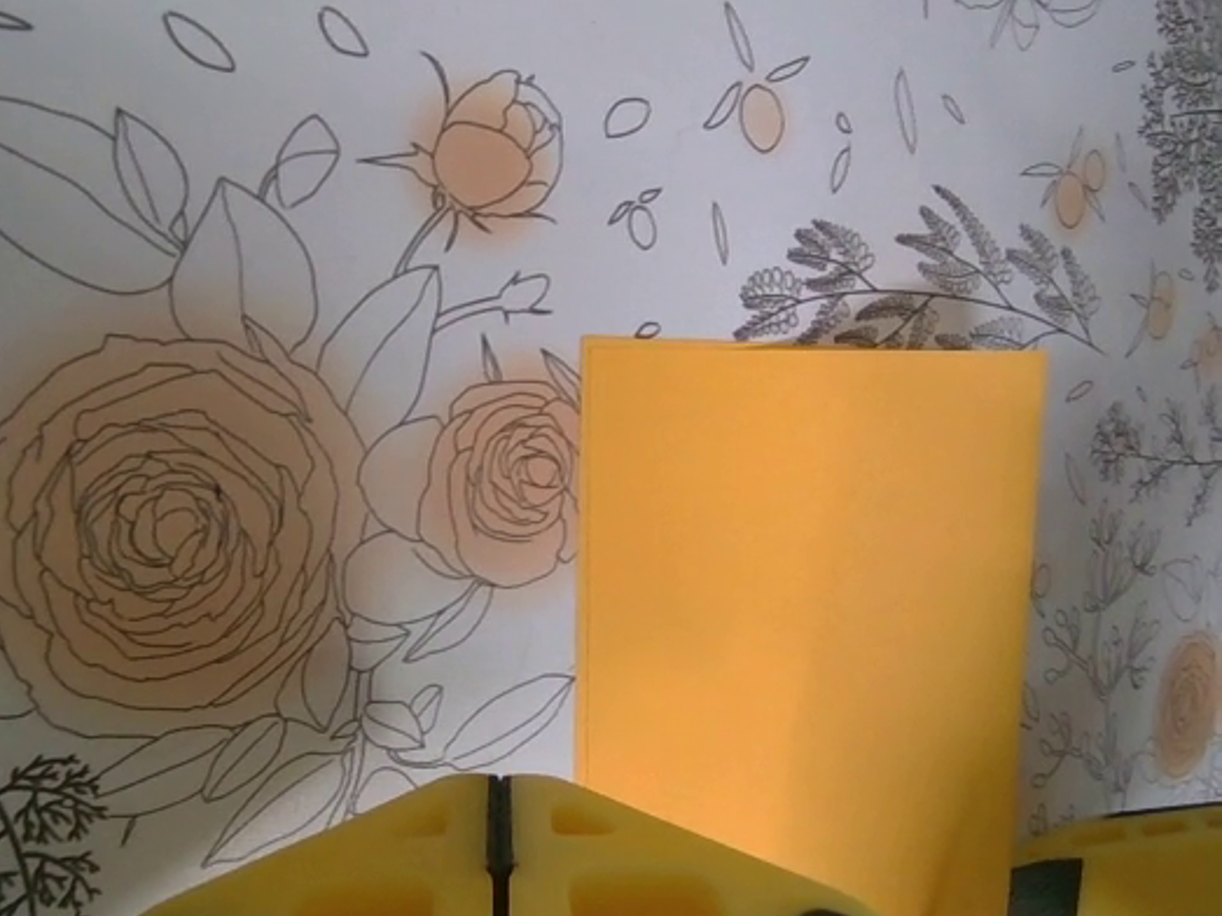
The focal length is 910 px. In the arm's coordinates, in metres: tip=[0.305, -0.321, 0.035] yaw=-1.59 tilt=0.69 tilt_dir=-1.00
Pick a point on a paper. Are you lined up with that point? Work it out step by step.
Paper: pixel (802, 601)
Where the gripper would land if lowered straight down: (411, 761)
Gap right in the picture ~ 0.066 m
Gap up in the picture ~ 0.011 m
Picture right, in the arm's axes = (cos(yaw), sin(yaw)) = (cos(-1.59), sin(-1.59)) = (-0.019, -1.000)
Picture up, in the arm's axes = (-sin(yaw), cos(yaw)) = (1.000, -0.019)
Move = gap right * picture right + gap up * picture up = 0.066 * (-0.019, -1.000) + 0.011 * (1.000, -0.019) = (0.010, -0.066) m
New position = tip + move = (0.305, -0.321) + (0.010, -0.066) = (0.315, -0.387) m
Length of the move = sqrt(0.010**2 + (-0.066)**2) = 0.067 m
Lined up (within 0.02 m)? 0.067 >= 0.02, so no
